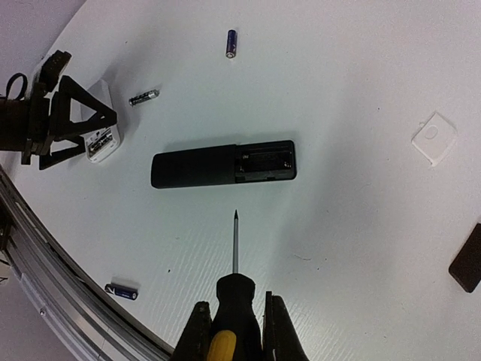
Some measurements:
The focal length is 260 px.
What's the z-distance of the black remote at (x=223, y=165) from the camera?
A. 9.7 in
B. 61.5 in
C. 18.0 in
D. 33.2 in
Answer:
A. 9.7 in
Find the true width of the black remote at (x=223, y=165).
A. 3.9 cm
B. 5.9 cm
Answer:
A. 3.9 cm
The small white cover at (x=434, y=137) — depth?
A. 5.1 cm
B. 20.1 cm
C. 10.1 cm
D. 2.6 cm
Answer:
B. 20.1 cm
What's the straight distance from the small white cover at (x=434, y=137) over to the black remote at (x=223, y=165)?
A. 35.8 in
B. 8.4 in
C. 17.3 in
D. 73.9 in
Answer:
B. 8.4 in
